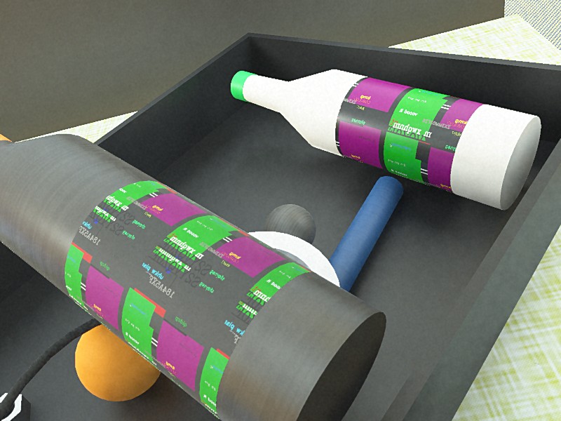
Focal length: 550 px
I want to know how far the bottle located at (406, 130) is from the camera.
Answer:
44.7 cm
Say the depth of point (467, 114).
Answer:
42.8 cm
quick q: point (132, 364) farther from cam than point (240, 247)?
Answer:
yes
